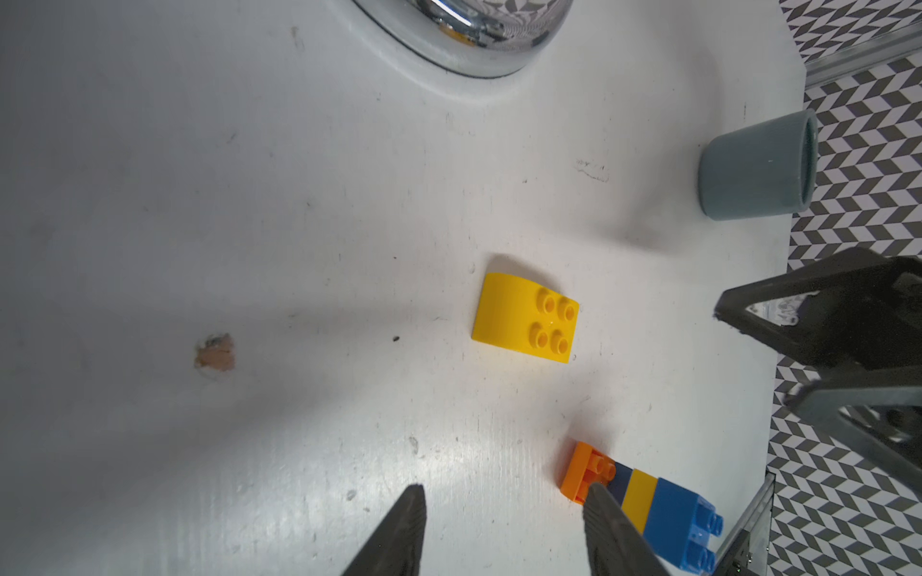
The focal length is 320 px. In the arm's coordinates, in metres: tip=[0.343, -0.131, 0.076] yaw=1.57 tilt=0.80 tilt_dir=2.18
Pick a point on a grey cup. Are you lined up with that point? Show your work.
Grey cup: at (753, 167)
Where the gripper would land if lowered vertically: (399, 426)
Offset right in the picture ≈ 0.300 m
Offset up in the picture ≈ 0.155 m
Picture right, in the arm's axes = (cos(yaw), sin(yaw)) = (cos(1.57), sin(1.57)) = (0.001, 1.000)
Picture up, in the arm's axes = (-sin(yaw), cos(yaw)) = (-1.000, 0.001)
Move = offset right × picture right + offset up × picture up = 0.300 × (0.001, 1.000) + 0.155 × (-1.000, 0.001) = (-0.155, 0.300) m
Target = tip + move = (0.343, -0.131) + (-0.155, 0.300) = (0.188, 0.169) m
Length of the move = √((-0.155)² + 0.300²) = 0.338 m
Lined up (within 0.02 m)? 0.338 ≥ 0.02, so no
